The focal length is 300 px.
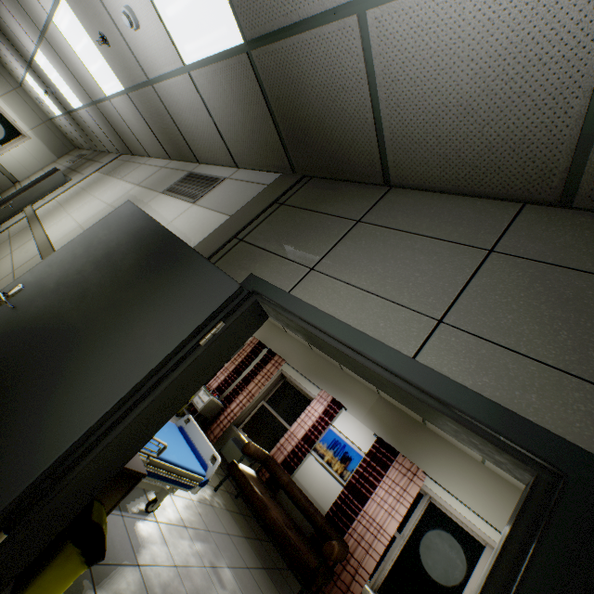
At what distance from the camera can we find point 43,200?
6.52 m

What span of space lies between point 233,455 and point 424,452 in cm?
385

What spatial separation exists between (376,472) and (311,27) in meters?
5.94

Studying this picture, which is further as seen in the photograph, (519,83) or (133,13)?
(133,13)

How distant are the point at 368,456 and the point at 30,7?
8.85 m

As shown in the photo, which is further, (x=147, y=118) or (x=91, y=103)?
(x=91, y=103)

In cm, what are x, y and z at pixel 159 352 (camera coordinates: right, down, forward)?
(-77, 31, 167)

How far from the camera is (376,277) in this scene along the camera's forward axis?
5.32ft

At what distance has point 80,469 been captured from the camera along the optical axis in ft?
4.89

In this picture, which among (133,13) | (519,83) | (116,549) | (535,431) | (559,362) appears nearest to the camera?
(535,431)

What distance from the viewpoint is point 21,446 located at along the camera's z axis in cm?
151

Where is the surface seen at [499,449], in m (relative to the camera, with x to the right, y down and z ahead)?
(0.66, 0.49, 0.96)

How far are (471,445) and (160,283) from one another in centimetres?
186

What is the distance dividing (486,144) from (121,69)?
4358 millimetres

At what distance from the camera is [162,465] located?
3.03m

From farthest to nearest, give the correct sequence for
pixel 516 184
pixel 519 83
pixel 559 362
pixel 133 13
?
pixel 133 13
pixel 516 184
pixel 519 83
pixel 559 362

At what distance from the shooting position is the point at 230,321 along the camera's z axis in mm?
1805

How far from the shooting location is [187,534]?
3418mm

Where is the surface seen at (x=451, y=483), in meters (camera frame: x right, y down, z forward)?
(2.54, 3.06, 4.89)

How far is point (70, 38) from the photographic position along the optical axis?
13.4 ft

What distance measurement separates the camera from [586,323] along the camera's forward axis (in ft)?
3.63

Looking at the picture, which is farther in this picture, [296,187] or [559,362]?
[296,187]

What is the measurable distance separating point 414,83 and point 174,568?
425 cm
